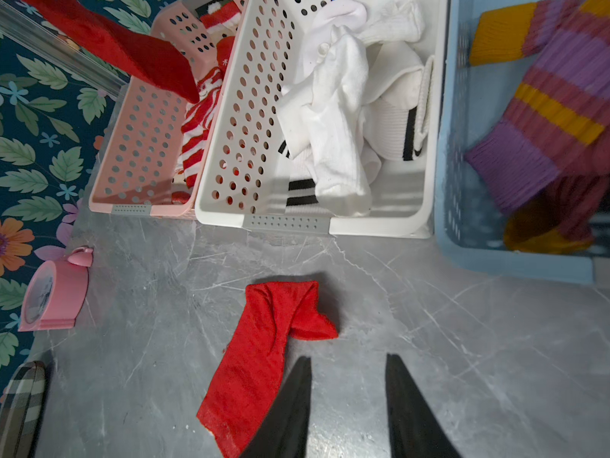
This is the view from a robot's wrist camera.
the surface at x=342, y=128 depth (from camera) = 191 mm
real distance the white socks near x=339, y=118 to the bench near x=517, y=377 = 213 mm
direct distance the surface at x=160, y=378–the surface at x=280, y=237 = 229 mm
